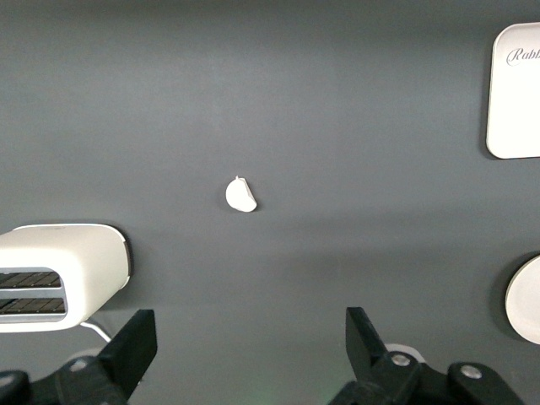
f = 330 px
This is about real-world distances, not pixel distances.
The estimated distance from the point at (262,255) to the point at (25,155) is 19 inches.
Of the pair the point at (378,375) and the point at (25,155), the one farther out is the point at (25,155).
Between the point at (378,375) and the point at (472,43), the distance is 25 inches.
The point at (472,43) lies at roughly 22 inches from the camera.
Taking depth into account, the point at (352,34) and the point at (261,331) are 22 inches apart.
